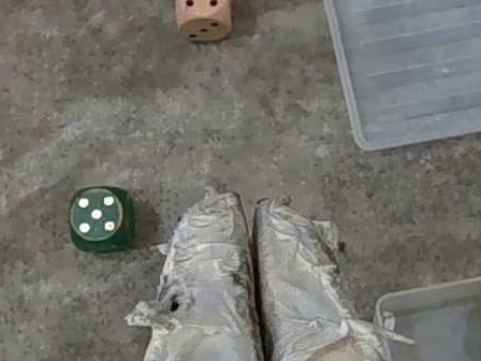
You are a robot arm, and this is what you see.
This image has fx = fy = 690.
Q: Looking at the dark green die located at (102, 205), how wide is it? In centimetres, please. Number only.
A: 5.6
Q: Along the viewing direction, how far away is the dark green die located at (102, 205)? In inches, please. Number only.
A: 23.4
